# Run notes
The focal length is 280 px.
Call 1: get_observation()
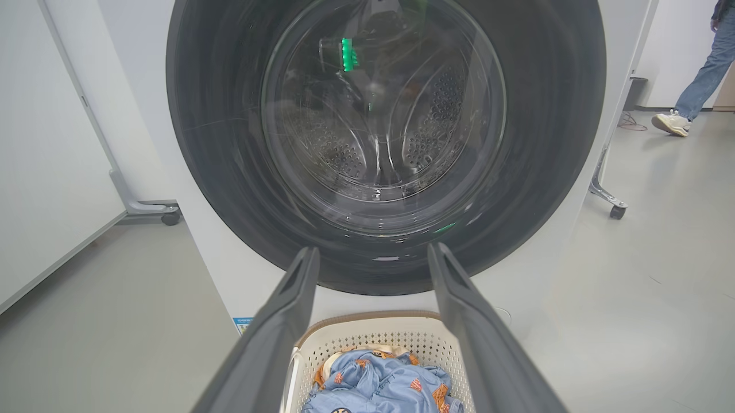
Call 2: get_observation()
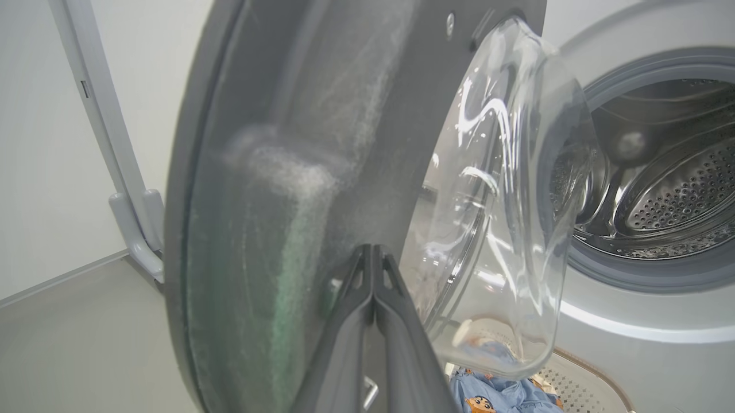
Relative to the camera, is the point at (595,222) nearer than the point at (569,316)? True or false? False.
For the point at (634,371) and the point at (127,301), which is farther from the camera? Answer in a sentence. The point at (127,301) sits farther back.
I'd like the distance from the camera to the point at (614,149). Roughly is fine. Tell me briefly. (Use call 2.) Roughly 641 millimetres.
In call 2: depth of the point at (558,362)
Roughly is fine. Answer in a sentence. Its depth is about 514 millimetres.
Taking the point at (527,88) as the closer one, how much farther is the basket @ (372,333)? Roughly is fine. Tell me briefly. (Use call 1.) Looks like 222 millimetres.
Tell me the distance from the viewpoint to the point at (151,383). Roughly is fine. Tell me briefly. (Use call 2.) About 540 millimetres from the camera.
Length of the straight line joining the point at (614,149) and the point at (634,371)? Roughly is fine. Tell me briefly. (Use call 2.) Roughly 482 millimetres.
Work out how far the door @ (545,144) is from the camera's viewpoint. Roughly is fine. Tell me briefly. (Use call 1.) Approximately 332 millimetres.
